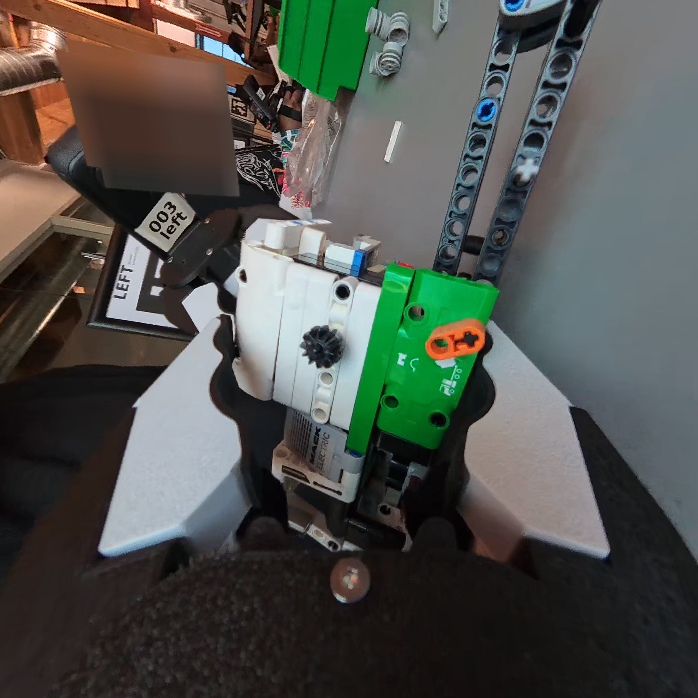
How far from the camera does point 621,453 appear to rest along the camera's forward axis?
0.099 metres

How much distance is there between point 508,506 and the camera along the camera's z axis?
6.2 centimetres

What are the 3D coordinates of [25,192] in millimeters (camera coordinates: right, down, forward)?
(-2815, -1357, 2982)

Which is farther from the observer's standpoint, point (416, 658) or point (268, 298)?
point (268, 298)

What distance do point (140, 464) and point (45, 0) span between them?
4.435 m

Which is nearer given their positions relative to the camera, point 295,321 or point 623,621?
point 623,621

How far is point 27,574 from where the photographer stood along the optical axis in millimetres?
55

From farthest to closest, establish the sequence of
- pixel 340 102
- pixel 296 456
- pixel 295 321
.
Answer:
pixel 340 102 → pixel 296 456 → pixel 295 321

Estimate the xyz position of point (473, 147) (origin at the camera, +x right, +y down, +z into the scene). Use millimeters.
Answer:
(39, -62, 103)

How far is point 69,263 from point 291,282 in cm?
458.6

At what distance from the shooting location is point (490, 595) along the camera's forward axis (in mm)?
47

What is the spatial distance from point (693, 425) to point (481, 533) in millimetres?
65

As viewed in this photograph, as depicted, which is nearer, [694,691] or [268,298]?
[694,691]

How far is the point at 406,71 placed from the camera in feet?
0.946

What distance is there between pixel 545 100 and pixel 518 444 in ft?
0.298

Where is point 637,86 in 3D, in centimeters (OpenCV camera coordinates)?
(9.3, -8.4, 10.5)

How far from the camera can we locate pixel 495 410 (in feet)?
0.276

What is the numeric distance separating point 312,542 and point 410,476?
0.582 feet

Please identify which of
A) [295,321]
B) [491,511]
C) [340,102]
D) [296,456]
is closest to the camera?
[491,511]

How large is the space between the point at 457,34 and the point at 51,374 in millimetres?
536

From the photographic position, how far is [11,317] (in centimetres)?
296.6

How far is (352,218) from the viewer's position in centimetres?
40.3

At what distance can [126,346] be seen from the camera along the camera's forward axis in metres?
3.425
